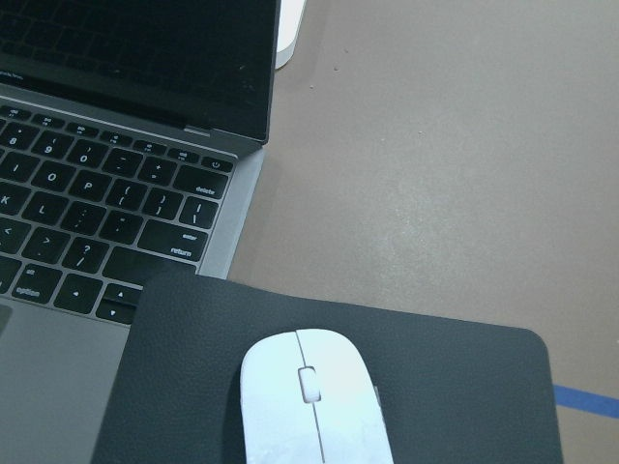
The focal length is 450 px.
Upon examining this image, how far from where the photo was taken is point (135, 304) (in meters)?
0.210

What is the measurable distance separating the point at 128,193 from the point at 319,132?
4.71 inches

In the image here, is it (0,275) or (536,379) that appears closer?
(0,275)

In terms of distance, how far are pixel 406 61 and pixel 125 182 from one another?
21.3 centimetres

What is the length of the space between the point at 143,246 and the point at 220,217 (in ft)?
0.133

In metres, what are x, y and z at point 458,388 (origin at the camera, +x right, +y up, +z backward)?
(0.073, -0.075, -0.219)

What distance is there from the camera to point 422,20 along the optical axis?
1.146ft

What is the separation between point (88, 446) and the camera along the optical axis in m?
0.181

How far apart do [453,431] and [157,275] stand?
0.158m

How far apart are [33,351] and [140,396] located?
0.051 meters

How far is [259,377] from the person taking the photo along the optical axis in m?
0.181

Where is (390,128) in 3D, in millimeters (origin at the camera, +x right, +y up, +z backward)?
(53, 69, -293)

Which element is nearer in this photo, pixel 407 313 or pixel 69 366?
pixel 69 366

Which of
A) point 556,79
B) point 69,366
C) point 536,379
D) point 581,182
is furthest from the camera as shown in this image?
point 556,79

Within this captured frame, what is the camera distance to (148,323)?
0.677 ft

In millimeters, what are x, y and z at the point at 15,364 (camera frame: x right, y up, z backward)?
(-125, -56, -190)

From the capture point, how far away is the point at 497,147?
0.299 m

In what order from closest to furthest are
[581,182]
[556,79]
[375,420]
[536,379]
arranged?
[375,420], [536,379], [581,182], [556,79]

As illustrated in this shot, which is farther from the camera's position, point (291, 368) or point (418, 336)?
point (418, 336)

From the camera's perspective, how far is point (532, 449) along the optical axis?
8.29 inches

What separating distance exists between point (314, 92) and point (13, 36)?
0.552 feet

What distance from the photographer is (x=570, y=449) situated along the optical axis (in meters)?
0.215

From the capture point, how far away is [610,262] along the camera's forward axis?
0.886 ft
